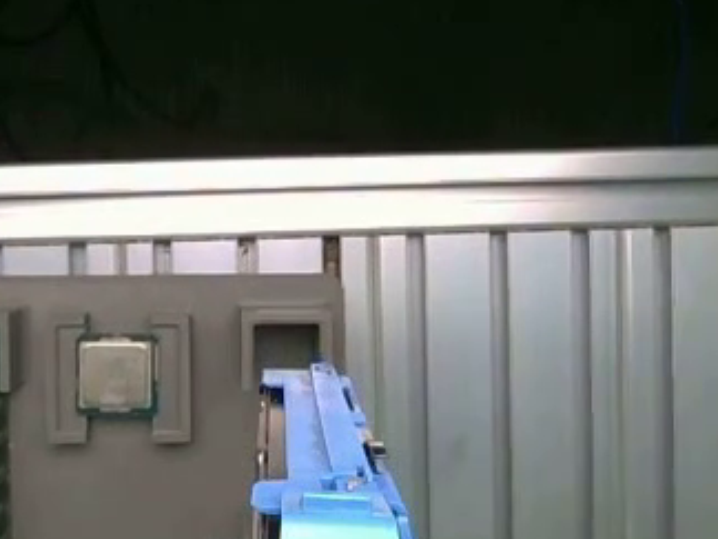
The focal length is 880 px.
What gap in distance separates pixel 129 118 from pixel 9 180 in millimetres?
858

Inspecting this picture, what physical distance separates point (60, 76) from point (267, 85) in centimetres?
29.4

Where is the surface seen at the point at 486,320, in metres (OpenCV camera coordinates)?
(0.060, 0.024, 0.429)

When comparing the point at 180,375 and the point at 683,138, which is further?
the point at 683,138

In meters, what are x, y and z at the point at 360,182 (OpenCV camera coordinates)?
(0.000, -0.041, 0.418)

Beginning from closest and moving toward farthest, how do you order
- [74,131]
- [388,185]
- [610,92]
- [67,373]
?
[67,373], [388,185], [74,131], [610,92]

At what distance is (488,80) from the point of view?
1.283m

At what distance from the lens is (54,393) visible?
0.387 metres

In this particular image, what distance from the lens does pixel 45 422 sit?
1.295 ft

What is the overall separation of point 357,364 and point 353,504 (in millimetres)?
284

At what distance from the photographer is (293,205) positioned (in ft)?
1.360

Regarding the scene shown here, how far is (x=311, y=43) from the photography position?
124.8cm

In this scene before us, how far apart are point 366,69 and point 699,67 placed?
489 mm

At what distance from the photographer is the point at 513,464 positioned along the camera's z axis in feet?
1.423

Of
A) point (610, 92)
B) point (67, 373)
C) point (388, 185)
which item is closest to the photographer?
point (67, 373)

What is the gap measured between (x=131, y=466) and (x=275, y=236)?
12.7 cm

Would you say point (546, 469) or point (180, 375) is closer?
point (180, 375)

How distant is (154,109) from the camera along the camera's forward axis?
1.225 m

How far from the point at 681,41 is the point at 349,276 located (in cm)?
106.5

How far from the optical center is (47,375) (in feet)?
1.269

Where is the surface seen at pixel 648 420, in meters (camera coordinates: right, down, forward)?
(0.139, 0.073, 0.441)

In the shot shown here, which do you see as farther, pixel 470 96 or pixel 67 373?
pixel 470 96

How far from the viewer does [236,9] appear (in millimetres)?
1232
